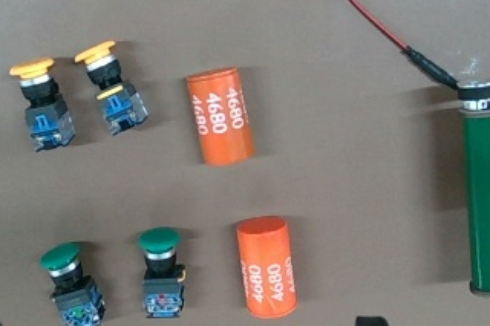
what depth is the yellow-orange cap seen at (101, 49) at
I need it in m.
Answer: 0.514 m
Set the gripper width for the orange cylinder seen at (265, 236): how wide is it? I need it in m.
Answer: 0.044 m
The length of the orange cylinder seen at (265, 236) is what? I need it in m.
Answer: 0.087 m
